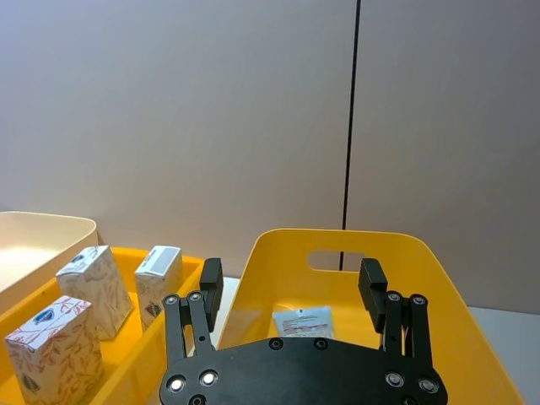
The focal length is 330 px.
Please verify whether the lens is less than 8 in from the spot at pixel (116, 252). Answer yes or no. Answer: no
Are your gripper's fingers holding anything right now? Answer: No, there is nothing between the gripper's fingers.
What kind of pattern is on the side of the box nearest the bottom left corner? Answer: Scattered orange-brown leaf-like marks
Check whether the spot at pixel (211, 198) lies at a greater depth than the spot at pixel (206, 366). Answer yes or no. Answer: yes
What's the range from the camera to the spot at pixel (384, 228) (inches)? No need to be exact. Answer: 17
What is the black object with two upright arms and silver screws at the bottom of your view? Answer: It is a two-fingered gripper.
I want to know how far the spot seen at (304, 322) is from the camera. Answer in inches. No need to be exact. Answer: 17
